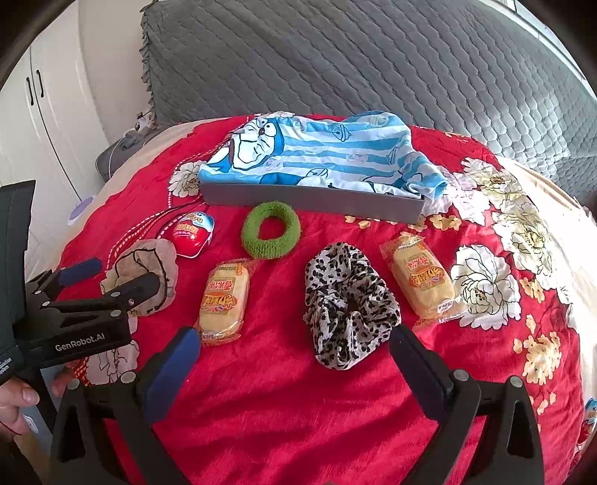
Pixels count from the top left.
From where the picture was taken, the point at [255, 439] is about 12.6 cm away.
The point at [144, 206] and the point at [432, 377] sit about 41.4 cm from each other.
The direct distance between the point at [171, 198] and the point at [195, 104] works out to 51.2 cm.
The difference in camera distance, the point at [144, 206] minus the point at [228, 243], is 5.1 cm.
Of the point at [432, 377] and the point at [195, 104], the more distant from the viewpoint is the point at [195, 104].
